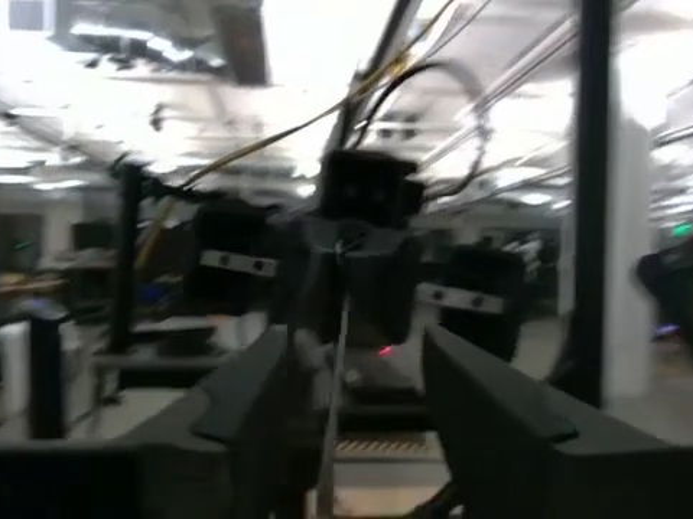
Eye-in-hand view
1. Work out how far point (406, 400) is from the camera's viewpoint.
approx. 95.3 cm
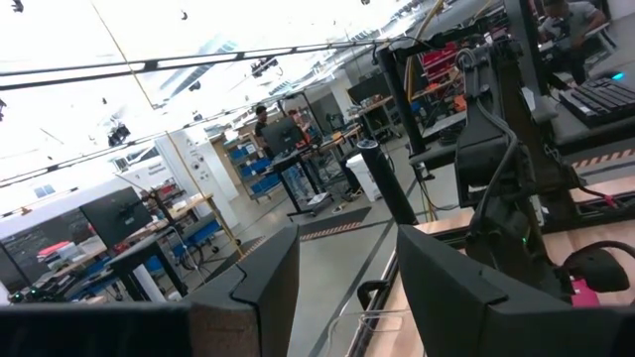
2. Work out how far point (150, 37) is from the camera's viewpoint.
approx. 368.8 cm
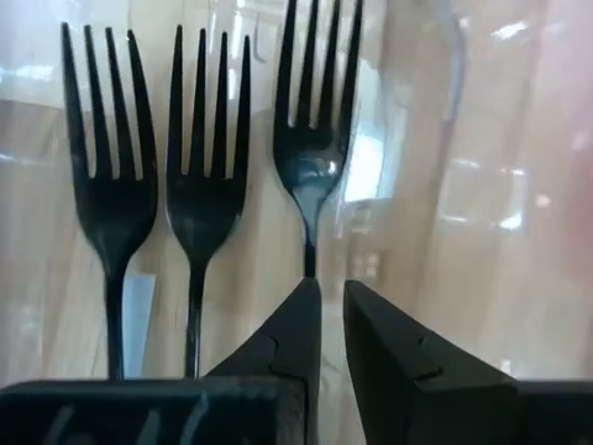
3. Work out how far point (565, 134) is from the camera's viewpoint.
approx. 13.8 cm
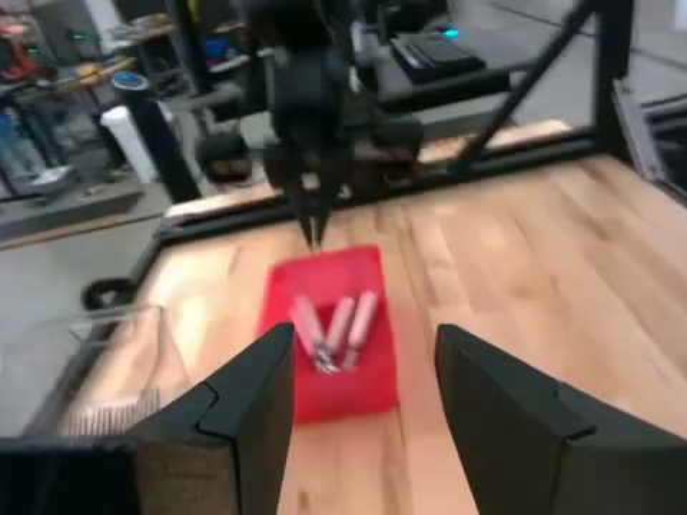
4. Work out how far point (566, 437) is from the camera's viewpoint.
approx. 6.0 cm
